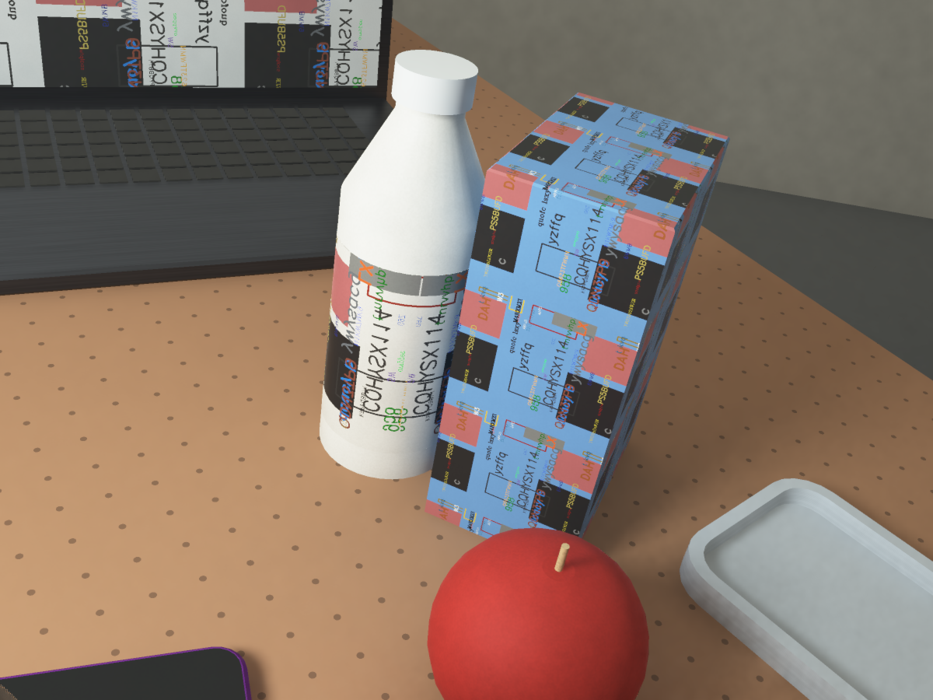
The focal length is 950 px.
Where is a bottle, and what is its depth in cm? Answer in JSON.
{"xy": [402, 272], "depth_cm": 35.5}
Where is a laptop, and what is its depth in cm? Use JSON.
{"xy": [181, 136], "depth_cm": 63.6}
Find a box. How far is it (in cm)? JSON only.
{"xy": [566, 313], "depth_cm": 32.6}
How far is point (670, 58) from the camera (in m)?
2.603
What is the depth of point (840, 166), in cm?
274.8
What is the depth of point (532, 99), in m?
2.691
